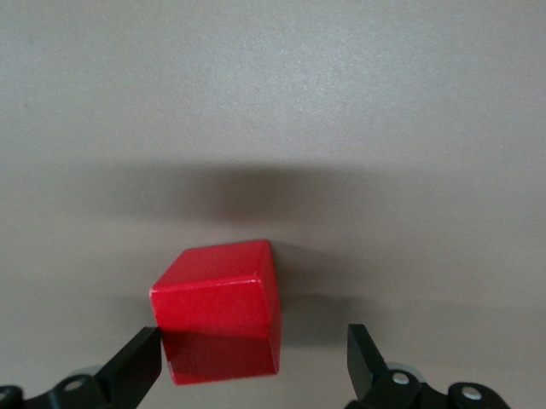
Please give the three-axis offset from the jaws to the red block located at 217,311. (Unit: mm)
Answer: left: 15 millimetres; up: 19 millimetres; back: 20 millimetres
